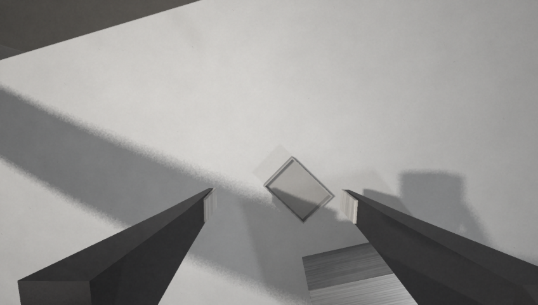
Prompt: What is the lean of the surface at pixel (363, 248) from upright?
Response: 0°

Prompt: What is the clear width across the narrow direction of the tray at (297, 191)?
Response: 5 centimeters

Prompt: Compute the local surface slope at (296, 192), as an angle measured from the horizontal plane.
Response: 0°

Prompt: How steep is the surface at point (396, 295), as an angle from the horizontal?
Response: 0°

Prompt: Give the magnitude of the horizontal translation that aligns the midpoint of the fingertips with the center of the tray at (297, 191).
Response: 4 centimeters

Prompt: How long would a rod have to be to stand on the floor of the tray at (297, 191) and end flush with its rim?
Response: 1 centimeter

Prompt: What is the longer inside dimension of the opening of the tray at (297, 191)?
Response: 7 centimeters

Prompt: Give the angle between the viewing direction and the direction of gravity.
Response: 8°

